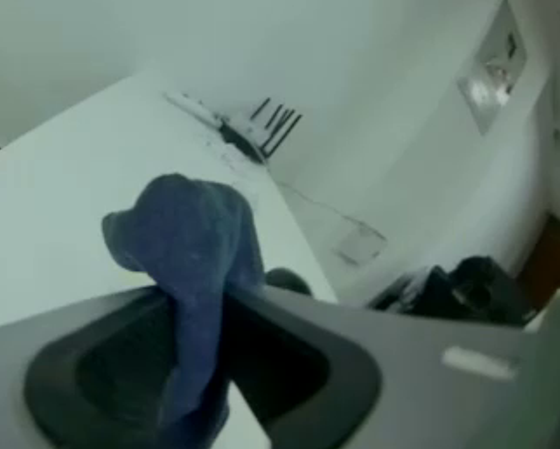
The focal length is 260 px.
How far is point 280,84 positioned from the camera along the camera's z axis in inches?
40.31

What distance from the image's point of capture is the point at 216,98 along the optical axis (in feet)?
3.18

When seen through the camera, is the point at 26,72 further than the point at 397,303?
No

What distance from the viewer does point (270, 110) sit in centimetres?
107.1

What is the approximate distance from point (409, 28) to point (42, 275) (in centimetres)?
154.5

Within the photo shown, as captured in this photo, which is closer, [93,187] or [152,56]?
[93,187]

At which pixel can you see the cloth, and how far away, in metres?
(192, 253), 0.092 metres

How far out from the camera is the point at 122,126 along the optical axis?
0.41 meters

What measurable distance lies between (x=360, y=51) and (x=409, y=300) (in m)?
1.75

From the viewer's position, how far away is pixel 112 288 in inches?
8.08

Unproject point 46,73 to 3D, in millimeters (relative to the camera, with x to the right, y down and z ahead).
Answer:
(-869, -553, 608)

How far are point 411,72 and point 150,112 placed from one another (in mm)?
1278

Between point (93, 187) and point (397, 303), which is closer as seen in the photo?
point (93, 187)

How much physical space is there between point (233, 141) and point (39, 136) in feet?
2.20

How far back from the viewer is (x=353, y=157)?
1.34 metres

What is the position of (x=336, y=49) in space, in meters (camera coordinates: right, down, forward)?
(0.291, -0.724, 1.008)

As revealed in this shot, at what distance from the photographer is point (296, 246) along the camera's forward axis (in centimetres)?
61.6

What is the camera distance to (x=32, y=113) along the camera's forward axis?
671 millimetres
